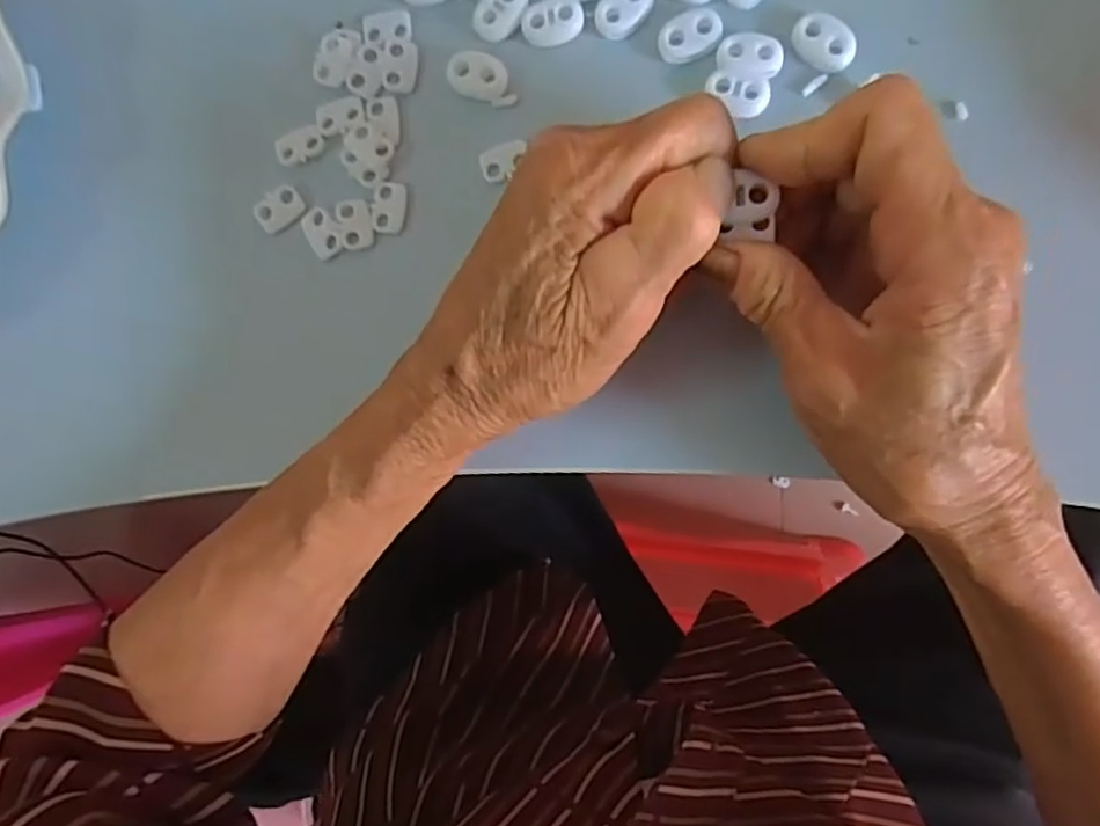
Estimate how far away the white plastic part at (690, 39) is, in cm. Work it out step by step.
Opposite edges: (658, 35), (722, 35)
Real size ≈ 2.2 cm
Size in the image = 722 − 658 = 64 px
Focal length ≈ 750 px
Depth = focal length × real size / size in the image = 750 × 2.2 / 64 = 25.8 cm
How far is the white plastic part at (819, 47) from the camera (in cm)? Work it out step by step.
Opposite edges: (790, 43), (856, 43)
Real size ≈ 2.2 cm
Size in the image = 856 − 790 = 66 px
Depth = focal length × real size / size in the image = 750 × 2.2 / 66 = 25.0 cm
